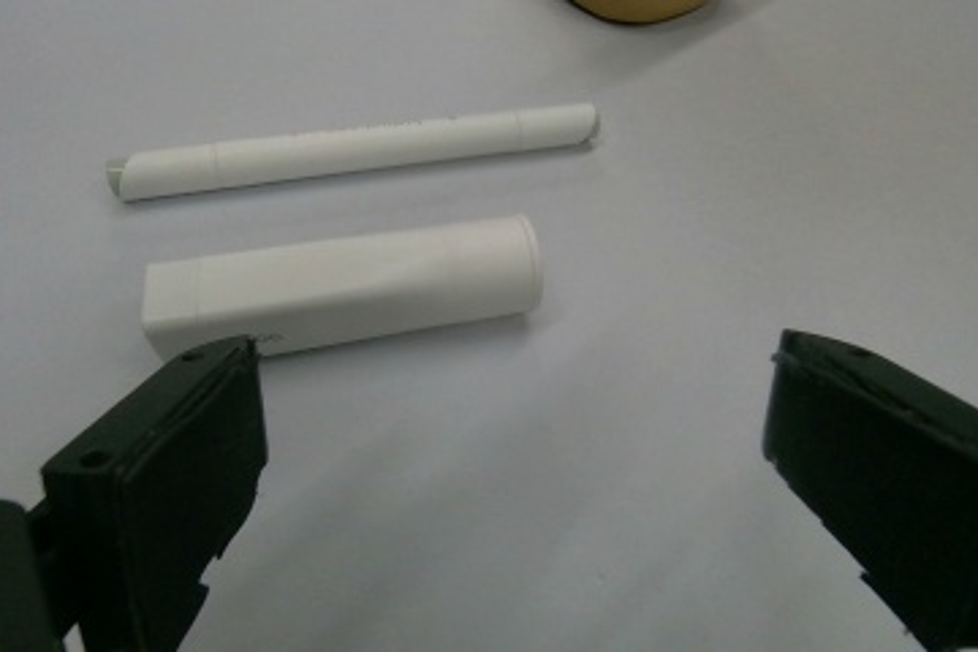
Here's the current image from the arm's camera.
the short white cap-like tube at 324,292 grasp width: 2.3 cm.
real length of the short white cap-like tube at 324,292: 8.6 cm.
